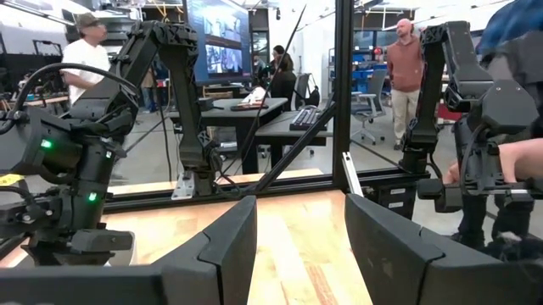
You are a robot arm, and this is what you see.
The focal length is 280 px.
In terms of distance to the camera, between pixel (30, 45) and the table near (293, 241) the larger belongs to pixel (30, 45).
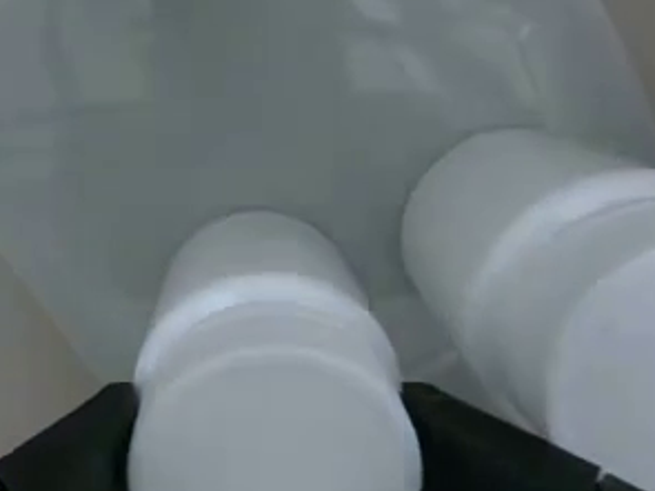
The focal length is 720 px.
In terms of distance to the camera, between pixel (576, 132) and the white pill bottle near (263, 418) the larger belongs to pixel (576, 132).
